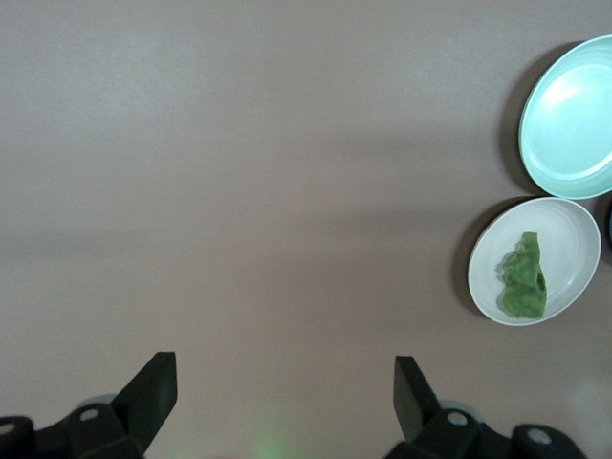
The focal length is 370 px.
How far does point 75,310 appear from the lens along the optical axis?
1.629 ft

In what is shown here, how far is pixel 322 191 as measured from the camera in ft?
1.582

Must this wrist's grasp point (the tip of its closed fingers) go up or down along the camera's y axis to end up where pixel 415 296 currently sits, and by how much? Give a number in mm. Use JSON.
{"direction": "down", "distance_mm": 31}

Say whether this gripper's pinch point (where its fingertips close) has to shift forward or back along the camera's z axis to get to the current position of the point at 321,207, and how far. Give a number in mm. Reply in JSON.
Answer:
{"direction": "forward", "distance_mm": 324}

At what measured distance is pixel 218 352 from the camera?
1.775 feet

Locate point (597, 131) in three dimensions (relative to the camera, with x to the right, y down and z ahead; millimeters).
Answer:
(383, -136, 488)

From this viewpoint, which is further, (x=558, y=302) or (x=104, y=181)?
(x=558, y=302)

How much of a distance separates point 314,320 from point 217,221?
201 millimetres

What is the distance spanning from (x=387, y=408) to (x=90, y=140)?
58.4cm

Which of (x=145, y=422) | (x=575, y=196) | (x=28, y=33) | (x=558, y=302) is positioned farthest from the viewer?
(x=558, y=302)

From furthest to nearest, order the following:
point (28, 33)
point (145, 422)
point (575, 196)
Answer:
point (575, 196) > point (28, 33) > point (145, 422)

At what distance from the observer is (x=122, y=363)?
1.740ft

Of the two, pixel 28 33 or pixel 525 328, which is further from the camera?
pixel 525 328

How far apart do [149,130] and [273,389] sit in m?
0.410

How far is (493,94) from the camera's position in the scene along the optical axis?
0.467 metres

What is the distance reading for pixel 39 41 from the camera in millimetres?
396

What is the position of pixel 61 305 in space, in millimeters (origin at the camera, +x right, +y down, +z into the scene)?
(-332, 96, 492)

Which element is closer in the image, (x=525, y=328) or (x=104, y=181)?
(x=104, y=181)

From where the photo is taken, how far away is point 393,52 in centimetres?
43.8

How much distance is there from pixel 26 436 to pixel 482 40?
53.3 centimetres

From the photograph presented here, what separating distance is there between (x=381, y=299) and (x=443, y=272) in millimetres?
99

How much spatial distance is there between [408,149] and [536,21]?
0.693ft

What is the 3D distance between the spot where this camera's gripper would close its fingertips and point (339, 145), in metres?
0.351

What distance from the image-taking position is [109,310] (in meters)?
0.502

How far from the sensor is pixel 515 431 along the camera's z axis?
9.9cm

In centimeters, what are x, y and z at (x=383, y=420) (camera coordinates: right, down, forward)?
(12.5, 31.2, 61.6)

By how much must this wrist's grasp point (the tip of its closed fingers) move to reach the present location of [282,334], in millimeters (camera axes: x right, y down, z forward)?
(-28, 85, 379)
